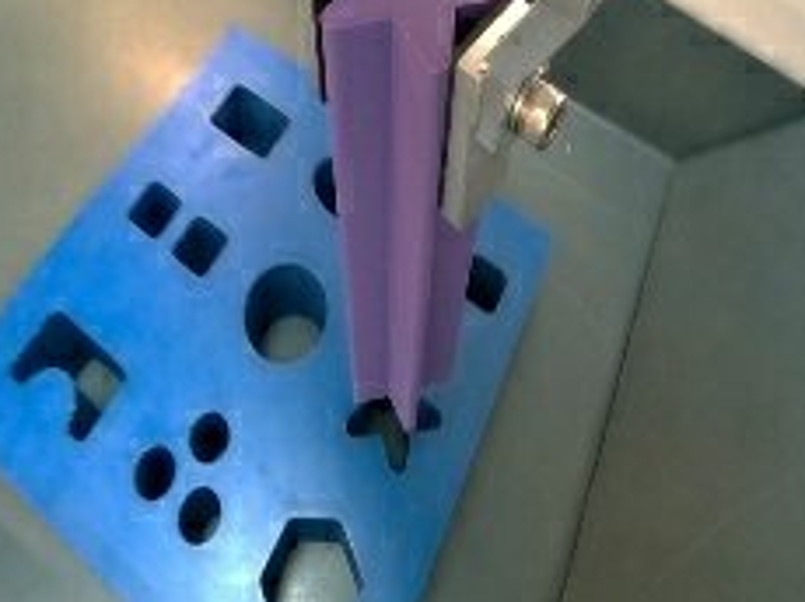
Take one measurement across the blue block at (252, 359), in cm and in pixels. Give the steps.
Real span ~ 22.9 cm
Opposite edges: (78, 219), (449, 517)
Span in the image = sqrt((449 - 78)**2 + (517 - 219)**2) = 476 px
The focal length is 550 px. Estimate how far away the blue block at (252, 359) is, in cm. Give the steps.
Distance from the camera = focal length * real span / span in the image = 550 * 22.9 / 476 = 26.5 cm
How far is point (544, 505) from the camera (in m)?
0.30
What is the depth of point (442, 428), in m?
0.27
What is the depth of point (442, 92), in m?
0.12
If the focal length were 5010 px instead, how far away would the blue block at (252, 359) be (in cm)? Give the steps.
Distance from the camera = focal length * real span / span in the image = 5010 * 22.9 / 476 = 241.0 cm
